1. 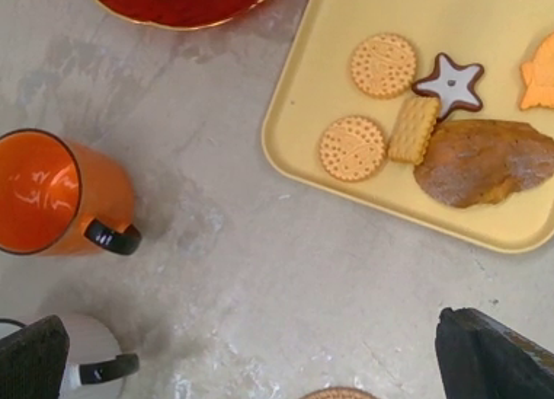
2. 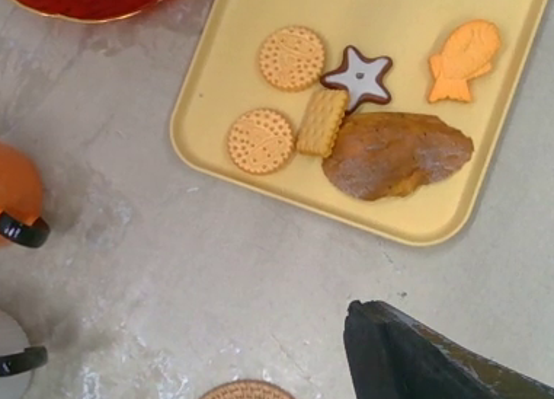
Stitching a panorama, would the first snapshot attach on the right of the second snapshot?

no

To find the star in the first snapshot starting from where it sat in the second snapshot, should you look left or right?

right

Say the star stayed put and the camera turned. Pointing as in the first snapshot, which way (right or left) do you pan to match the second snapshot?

right

